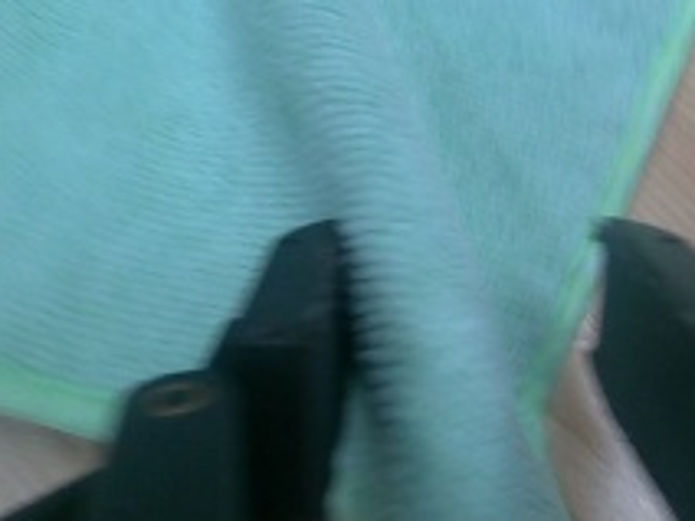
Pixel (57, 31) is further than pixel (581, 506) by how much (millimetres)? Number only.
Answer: 40
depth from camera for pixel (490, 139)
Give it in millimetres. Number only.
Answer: 131
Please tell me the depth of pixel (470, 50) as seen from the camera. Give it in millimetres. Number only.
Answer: 141
